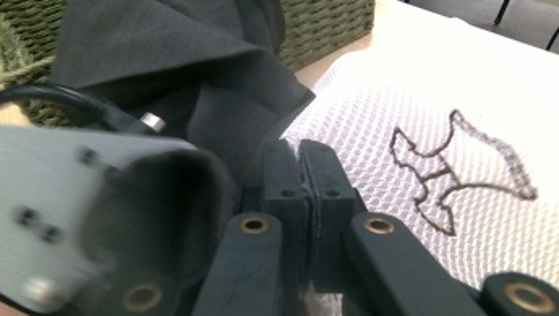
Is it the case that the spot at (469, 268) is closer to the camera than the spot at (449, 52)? yes
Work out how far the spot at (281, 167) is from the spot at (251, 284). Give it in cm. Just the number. 4.2
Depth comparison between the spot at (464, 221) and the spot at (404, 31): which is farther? spot at (404, 31)
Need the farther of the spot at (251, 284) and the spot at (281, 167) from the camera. spot at (281, 167)
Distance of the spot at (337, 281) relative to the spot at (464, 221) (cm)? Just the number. 19.8
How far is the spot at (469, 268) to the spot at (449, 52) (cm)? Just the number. 25.3
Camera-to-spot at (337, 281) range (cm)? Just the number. 8.0
